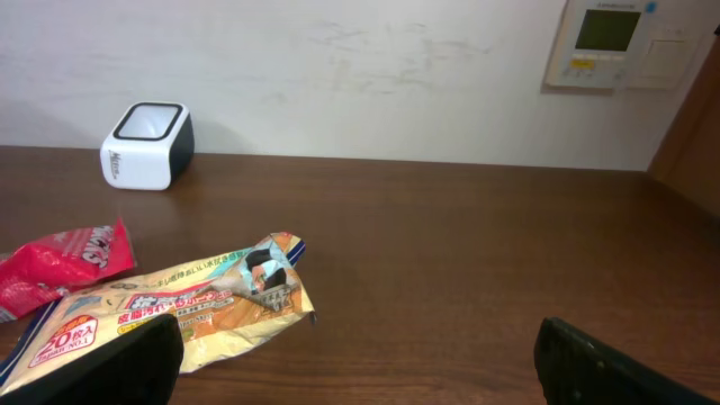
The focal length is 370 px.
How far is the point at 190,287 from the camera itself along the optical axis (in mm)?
301

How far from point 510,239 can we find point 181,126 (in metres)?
0.46

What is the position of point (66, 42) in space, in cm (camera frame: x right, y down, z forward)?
(-42.6, -23.4, 53.1)

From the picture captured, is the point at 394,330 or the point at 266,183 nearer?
the point at 394,330

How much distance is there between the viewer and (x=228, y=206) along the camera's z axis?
0.47 meters

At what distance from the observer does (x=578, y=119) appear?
0.60 m

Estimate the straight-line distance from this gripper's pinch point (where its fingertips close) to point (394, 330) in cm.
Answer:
22.9

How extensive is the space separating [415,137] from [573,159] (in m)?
0.28

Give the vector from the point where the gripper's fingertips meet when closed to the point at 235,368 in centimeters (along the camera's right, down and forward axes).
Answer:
(-9.0, 8.9, 17.4)

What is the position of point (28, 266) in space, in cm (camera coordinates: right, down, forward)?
(-25.7, 5.1, 28.3)

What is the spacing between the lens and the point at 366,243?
1.361 feet

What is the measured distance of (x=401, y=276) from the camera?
36.9cm

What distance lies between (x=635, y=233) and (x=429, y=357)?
1.198 ft

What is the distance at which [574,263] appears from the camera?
1.326 feet

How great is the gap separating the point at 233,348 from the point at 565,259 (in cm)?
36.0

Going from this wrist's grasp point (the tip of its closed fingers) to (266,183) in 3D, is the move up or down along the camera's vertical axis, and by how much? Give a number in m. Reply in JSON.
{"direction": "up", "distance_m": 0.060}

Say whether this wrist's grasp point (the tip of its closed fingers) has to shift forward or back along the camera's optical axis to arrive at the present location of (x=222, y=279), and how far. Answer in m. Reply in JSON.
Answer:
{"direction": "forward", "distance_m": 0.177}

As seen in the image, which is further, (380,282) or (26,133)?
(26,133)

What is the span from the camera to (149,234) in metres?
0.41

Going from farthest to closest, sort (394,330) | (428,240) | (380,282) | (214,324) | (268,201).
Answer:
(268,201), (428,240), (380,282), (394,330), (214,324)

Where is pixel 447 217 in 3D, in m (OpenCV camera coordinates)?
(0.118, 0.021, 0.475)

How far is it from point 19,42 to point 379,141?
0.55 meters

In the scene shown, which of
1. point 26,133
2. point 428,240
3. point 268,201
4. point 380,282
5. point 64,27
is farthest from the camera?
point 26,133

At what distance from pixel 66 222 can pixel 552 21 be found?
2.270 ft

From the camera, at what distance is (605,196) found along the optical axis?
0.56 meters

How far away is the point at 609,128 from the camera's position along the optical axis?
61.0 centimetres

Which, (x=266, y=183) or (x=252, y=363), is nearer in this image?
(x=252, y=363)
